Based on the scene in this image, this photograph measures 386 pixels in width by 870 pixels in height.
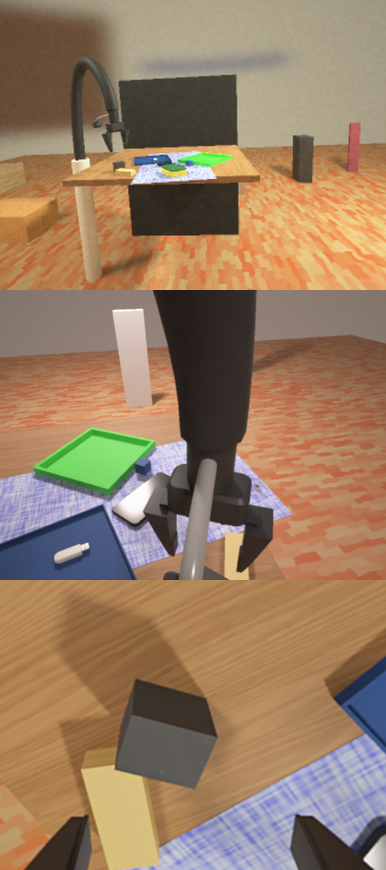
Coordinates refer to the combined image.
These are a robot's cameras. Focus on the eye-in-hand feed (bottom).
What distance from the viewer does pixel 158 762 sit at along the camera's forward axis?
0.640ft

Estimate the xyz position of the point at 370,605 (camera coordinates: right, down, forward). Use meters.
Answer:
(0.096, -0.065, 0.209)

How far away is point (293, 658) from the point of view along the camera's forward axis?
22.1 centimetres

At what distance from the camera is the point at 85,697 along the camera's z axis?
0.723ft

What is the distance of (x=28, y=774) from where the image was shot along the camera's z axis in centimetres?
24.4

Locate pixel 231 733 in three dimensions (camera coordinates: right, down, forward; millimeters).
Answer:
(24, 5, 243)

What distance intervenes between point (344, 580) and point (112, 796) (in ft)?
0.586

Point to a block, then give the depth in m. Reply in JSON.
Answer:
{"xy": [165, 735], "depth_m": 0.187}

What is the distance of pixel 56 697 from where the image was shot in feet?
0.716

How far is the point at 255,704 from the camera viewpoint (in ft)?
0.767

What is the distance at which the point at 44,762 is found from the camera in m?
0.240

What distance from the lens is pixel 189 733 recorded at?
18.8 cm
